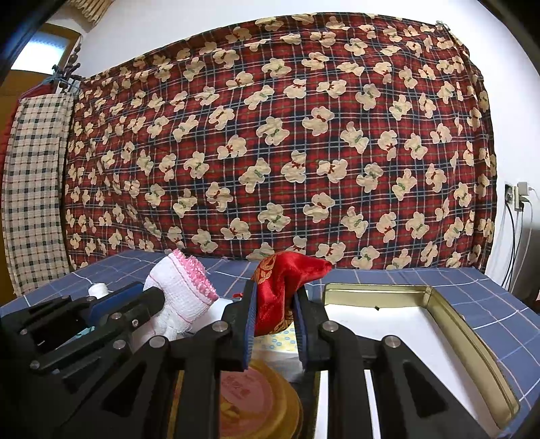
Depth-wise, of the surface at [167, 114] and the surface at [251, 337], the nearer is the surface at [251, 337].
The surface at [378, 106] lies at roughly 40 cm from the camera.
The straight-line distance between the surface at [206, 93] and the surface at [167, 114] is 13 cm.
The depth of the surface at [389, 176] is 45 cm.
